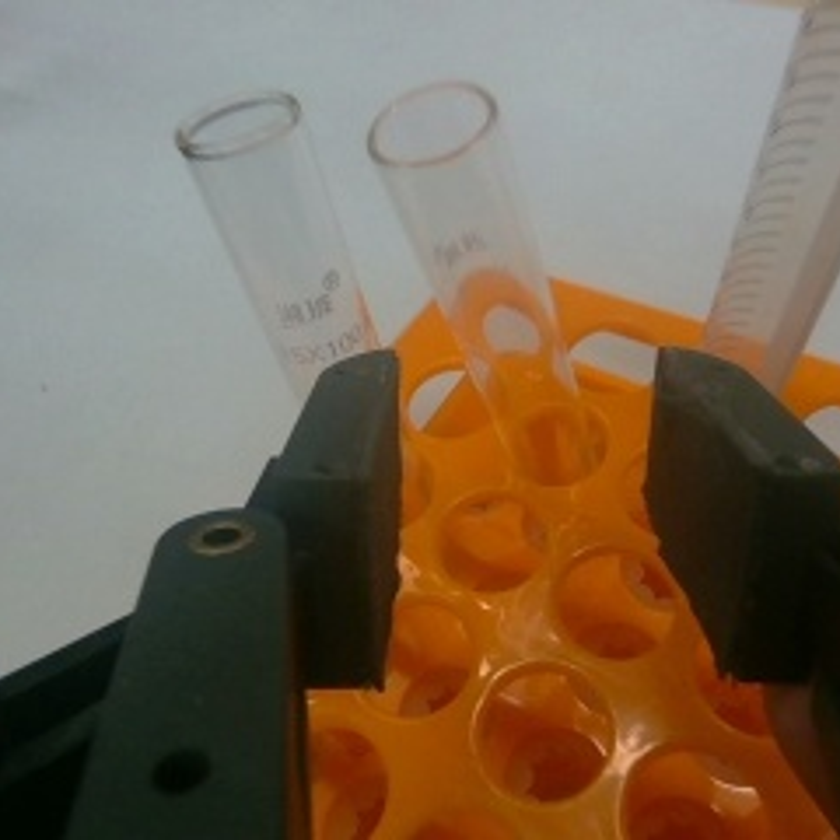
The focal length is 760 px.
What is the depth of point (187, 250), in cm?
26.9
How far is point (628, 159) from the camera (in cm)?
26.3
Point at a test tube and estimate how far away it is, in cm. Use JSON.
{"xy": [243, 141], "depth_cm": 8.8}
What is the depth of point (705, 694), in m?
0.107
